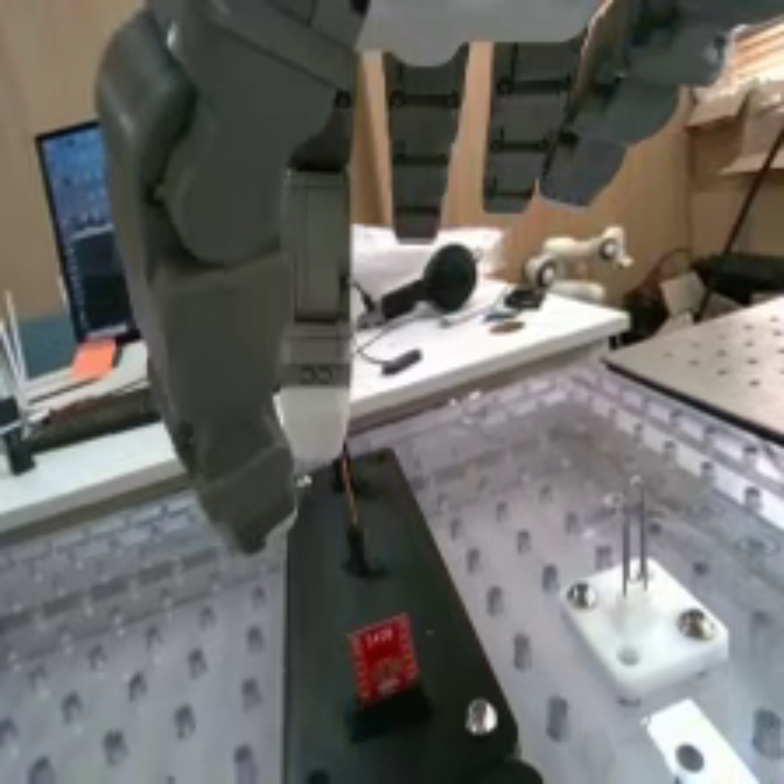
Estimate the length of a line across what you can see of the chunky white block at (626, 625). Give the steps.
Actual size: about 3.9 cm
Edge pixels: (592, 652), (678, 586)
Size in pixels = sqrt((678 - 592)^2 + (652 - 586)^2) = 108 px
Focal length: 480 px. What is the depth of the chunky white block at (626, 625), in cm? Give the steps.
Depth = focal length * actual size / size in pixels = 480 * 3.9 / 108 = 17.3 cm
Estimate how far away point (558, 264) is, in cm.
260.2
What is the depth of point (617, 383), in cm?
34.6
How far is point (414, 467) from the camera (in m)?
0.307
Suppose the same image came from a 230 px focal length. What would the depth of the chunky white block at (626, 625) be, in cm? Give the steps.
Depth = focal length * actual size / size in pixels = 230 * 3.9 / 108 = 8.3 cm
